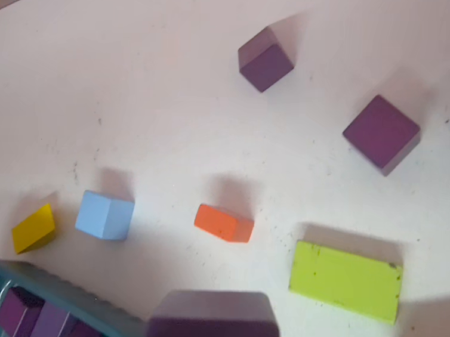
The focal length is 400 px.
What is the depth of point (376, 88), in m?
0.264
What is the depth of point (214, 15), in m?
0.338
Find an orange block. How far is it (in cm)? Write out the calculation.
Location: (215, 220)
Endpoints: (196, 214), (251, 235)
Apparent size = sqrt((251 - 196)^2 + (235 - 214)^2) = 59 px
True size ≈ 4.0 cm
Depth = focal length * true size / apparent size = 400 * 4.0 / 59 = 27.1 cm
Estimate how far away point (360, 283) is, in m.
0.231
